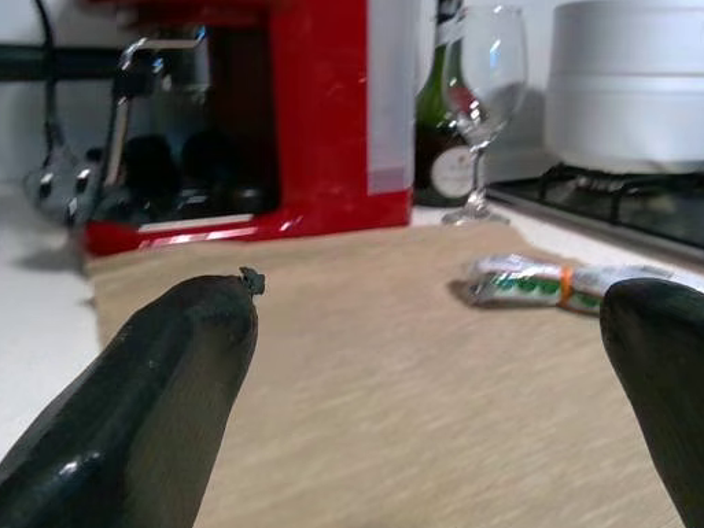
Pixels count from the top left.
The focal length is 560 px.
| camera proximity the surface at (356, 26) vs the surface at (479, 202) | the surface at (356, 26) |
| the surface at (324, 494) depth estimate | 194mm |
| depth at the surface at (560, 151) | 592mm |
